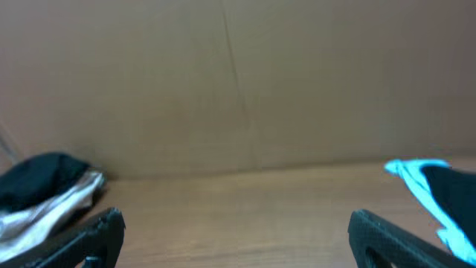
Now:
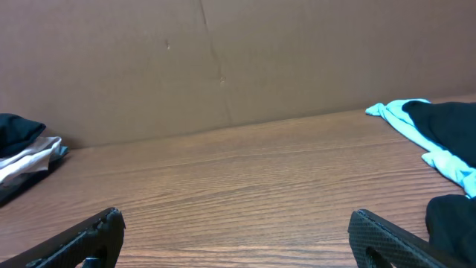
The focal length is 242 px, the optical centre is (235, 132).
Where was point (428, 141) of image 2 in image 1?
[444, 215]
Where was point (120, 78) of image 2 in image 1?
[156, 125]
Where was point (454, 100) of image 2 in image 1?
[473, 161]
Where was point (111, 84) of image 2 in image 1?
[148, 129]
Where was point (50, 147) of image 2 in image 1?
[92, 183]
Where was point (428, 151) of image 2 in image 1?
[444, 227]
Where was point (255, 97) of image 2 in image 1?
[279, 146]
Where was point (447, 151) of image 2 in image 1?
[461, 231]
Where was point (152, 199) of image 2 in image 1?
[188, 251]
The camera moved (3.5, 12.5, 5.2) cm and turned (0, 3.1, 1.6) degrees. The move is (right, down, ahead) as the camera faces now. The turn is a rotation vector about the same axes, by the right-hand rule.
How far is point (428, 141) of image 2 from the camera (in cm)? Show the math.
Same point in image 1: (444, 215)
Lens distortion: small
Corrected for the turn = (444, 215) rotated by (0, -3.1, -1.6) degrees = (424, 206)
Shift in y = 206 - 141 = 65 px
Pixels from centre = 206 - 132 = 74 px
Depth = (focal length * move down - pixels from centre * move ahead) / shift = (242 * 12.5 - 74 * 5.2) / 65 = (3025 - 384.8) / 65 = 2640.2 / 65 = 40.6 cm
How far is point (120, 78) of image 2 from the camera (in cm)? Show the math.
Same point in image 1: (156, 125)
Lens distortion: small
Corrected for the turn = (156, 125) rotated by (0, -3.1, -1.6) degrees = (141, 127)
Shift in y = 127 - 78 = 49 px
Pixels from centre = 127 - 132 = -5 px
Depth = (focal length * move down - pixels from centre * move ahead) / shift = (242 * 12.5 - (-5) * 5.2) / 49 = (3025 - (-26)) / 49 = 3051 / 49 = 62.3 cm
